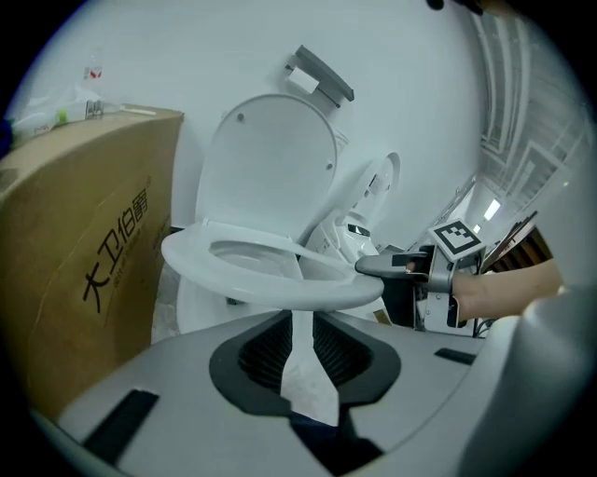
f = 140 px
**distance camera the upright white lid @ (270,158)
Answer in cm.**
~32.6 cm.

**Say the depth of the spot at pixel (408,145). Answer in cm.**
~71.1 cm.

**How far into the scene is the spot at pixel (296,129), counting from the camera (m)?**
~0.298 m.

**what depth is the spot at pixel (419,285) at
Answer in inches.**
~6.4 in.

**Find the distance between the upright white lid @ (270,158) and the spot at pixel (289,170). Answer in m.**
~0.063 m.

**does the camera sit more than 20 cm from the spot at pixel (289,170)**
Yes.

